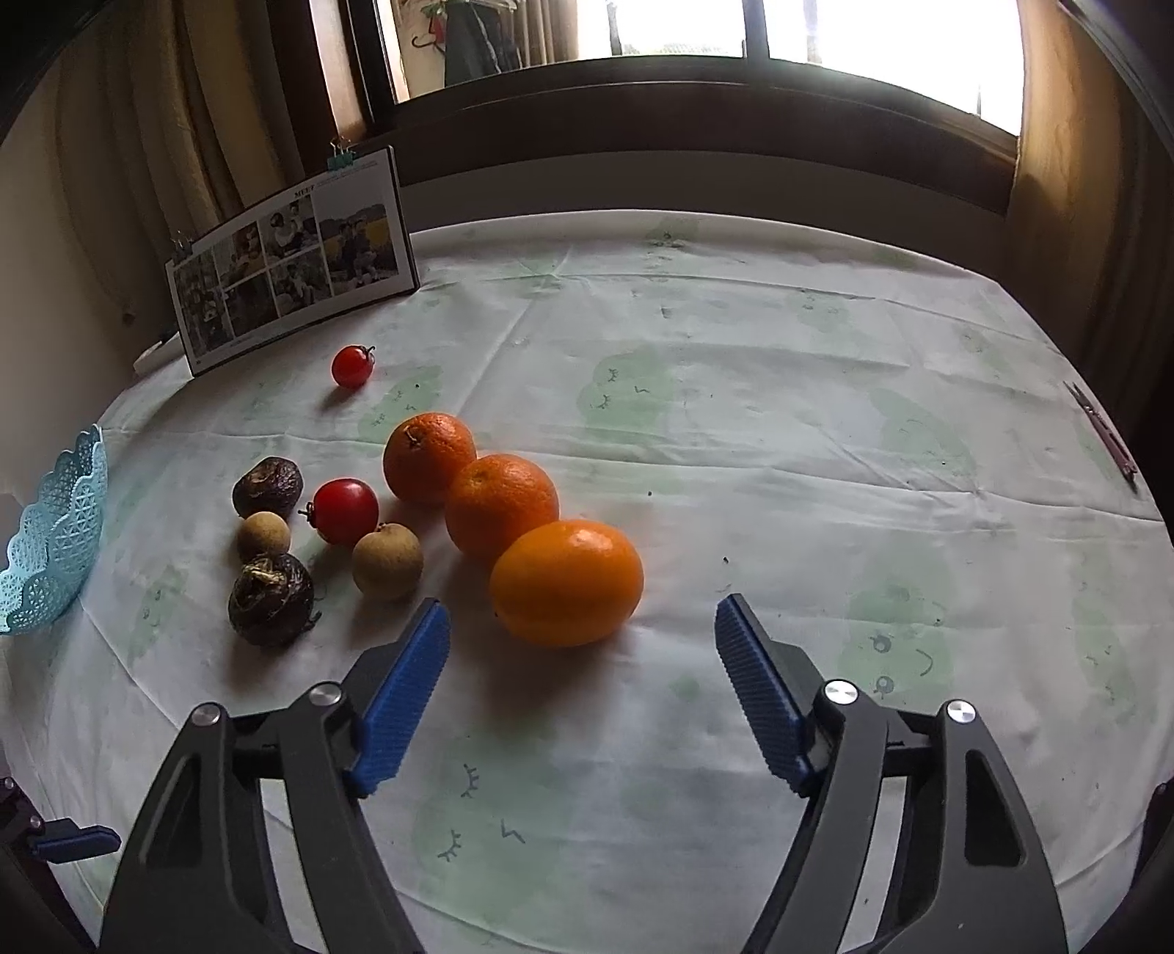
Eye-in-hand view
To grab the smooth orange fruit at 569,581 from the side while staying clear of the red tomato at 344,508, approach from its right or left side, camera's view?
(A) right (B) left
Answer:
A
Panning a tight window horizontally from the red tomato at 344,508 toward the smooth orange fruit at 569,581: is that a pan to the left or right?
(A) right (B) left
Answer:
A
